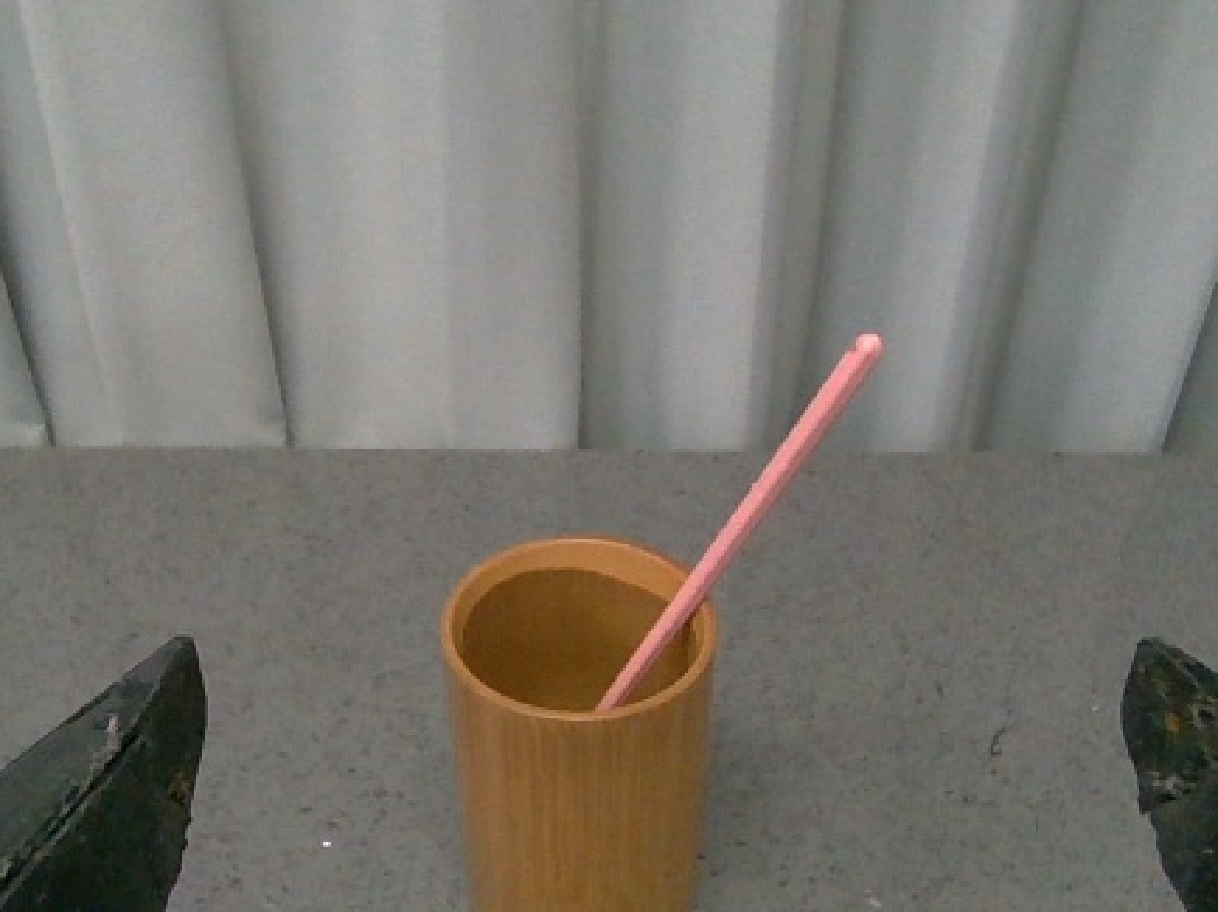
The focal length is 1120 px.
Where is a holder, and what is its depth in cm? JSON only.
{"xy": [579, 798], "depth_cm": 31.6}
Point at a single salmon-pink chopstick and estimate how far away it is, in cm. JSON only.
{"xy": [747, 520], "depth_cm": 31.8}
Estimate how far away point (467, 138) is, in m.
0.549
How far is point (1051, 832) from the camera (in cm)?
42.0
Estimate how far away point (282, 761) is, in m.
0.451
